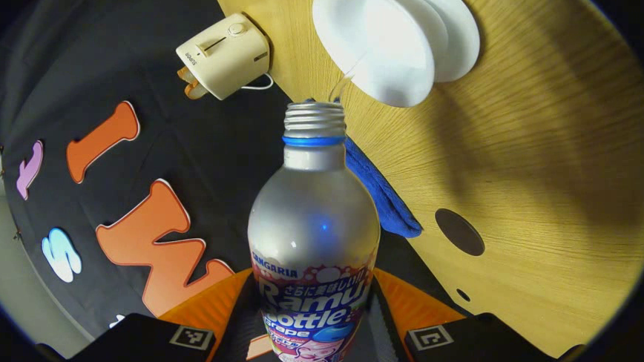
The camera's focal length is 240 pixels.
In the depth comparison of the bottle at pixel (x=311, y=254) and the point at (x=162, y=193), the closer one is the bottle at pixel (x=311, y=254).
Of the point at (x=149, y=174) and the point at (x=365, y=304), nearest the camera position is the point at (x=365, y=304).
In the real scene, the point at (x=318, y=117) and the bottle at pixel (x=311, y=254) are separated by 5.9 centimeters, point to point.
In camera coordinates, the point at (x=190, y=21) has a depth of 41.4 centimeters.
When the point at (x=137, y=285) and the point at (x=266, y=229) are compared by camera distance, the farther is the point at (x=137, y=285).
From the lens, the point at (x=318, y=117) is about 8.9 centimeters away.
